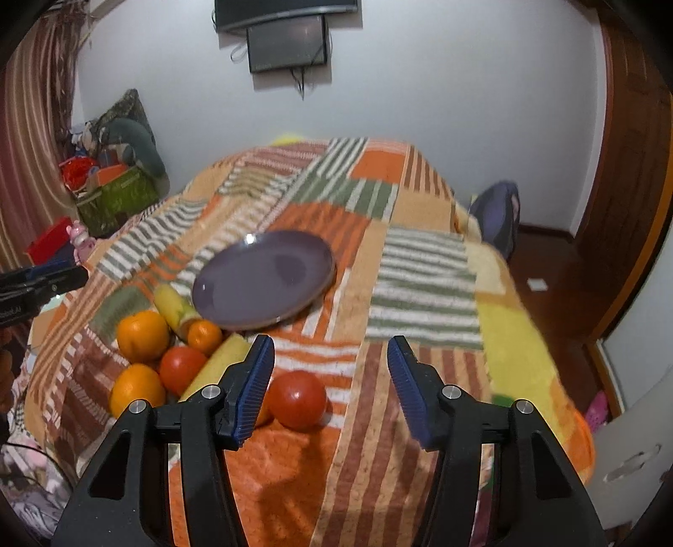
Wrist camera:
* **camera depth of pixel (379, 208) (cm):** 48
* **dist the bag located at (496, 219) to the wooden floor located at (547, 261) (cm):** 57
* **the wooden floor located at (547, 261) depth (cm):** 125
* **pixel (256, 373) range from camera (cm):** 9
* **the empty purple plate located at (264, 279) camera distance (cm):** 33
* **camera depth of pixel (311, 67) (cm):** 99
* **camera-to-bag located at (496, 219) distance (cm):** 114
* **d(the empty purple plate located at (264, 279), the bed located at (425, 269)) (cm):** 21
